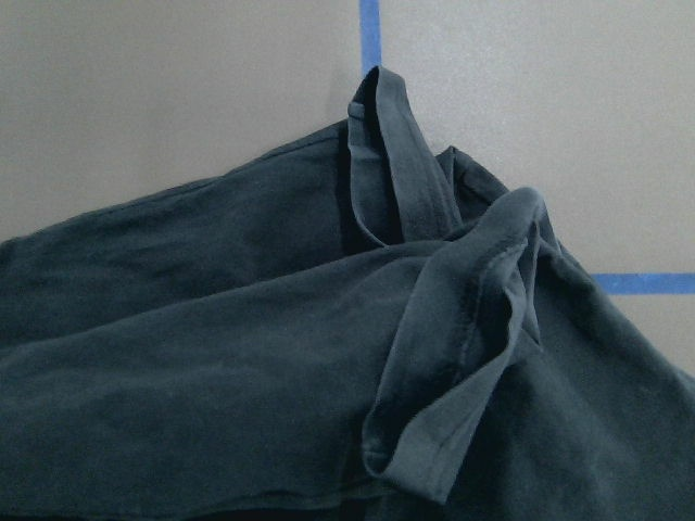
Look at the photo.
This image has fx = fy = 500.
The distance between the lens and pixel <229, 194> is two hundred fourteen millimetres.
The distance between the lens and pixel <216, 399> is one hundred seventy-one millimetres.
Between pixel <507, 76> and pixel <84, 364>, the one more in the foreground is pixel <84, 364>.
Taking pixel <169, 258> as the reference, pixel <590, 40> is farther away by fifty-three millimetres.
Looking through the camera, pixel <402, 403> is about one hundred seventy-three millimetres away.
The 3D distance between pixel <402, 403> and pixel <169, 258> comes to one hundred ten millimetres.
